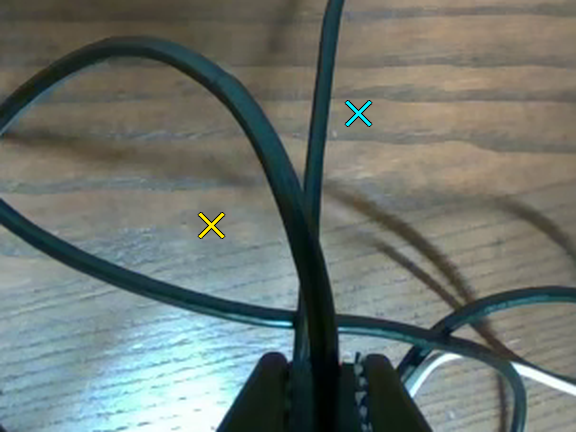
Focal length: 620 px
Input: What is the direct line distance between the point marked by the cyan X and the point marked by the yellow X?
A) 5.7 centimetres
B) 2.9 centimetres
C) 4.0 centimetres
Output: A
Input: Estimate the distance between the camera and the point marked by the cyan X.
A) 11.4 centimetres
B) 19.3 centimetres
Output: B
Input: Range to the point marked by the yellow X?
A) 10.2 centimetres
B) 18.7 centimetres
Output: B
